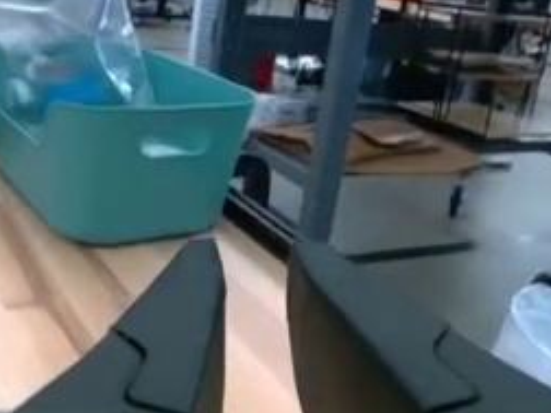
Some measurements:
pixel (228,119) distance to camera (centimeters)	56.5
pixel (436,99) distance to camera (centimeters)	270.1
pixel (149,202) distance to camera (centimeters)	55.9
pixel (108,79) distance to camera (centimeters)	73.8
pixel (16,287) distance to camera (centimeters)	47.6
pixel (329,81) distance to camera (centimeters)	176.6
